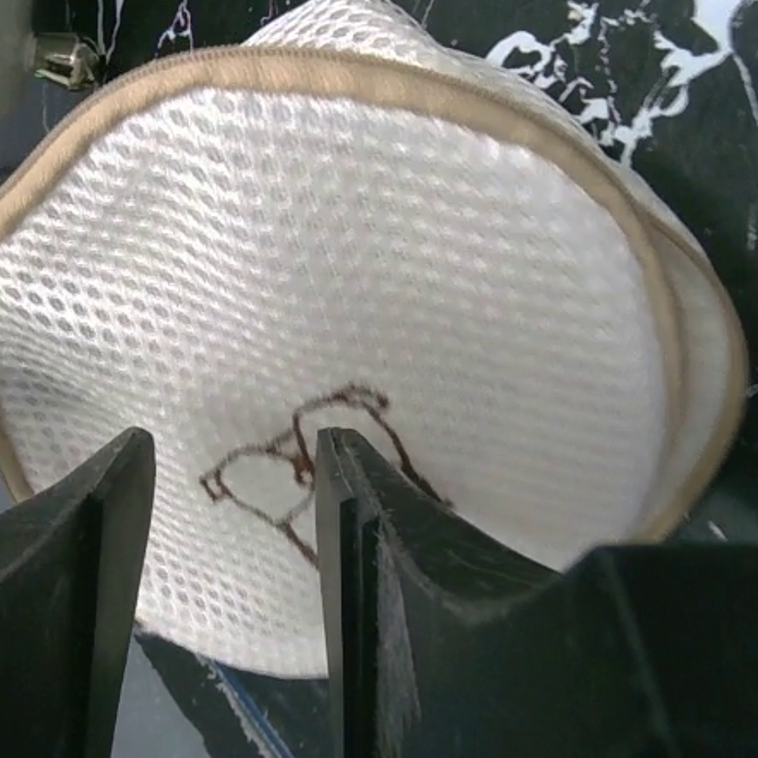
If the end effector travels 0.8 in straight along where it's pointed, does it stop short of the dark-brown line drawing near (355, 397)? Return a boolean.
False

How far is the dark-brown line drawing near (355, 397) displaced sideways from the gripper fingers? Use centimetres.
2.5 right

